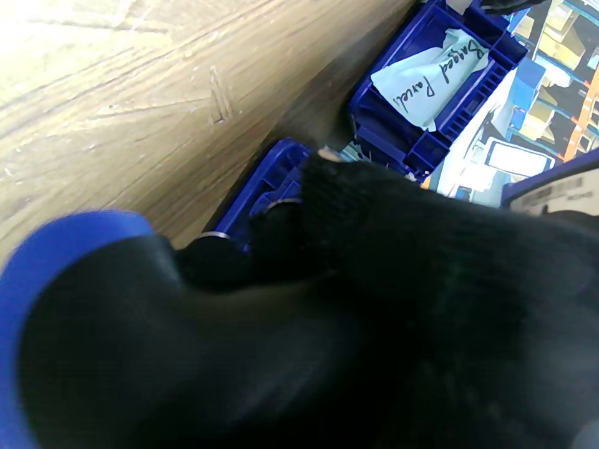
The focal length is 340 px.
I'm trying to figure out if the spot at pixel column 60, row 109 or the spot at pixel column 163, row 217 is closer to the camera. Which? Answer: the spot at pixel column 60, row 109
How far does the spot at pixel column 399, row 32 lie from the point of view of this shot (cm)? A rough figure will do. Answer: 40 cm
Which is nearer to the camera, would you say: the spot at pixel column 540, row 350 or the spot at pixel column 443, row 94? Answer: the spot at pixel column 540, row 350
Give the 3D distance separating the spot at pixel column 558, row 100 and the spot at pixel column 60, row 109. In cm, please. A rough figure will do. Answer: 100 cm
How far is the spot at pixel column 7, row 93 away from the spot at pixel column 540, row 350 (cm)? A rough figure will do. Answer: 17 cm
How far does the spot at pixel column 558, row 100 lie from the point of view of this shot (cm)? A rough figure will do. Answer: 76 cm
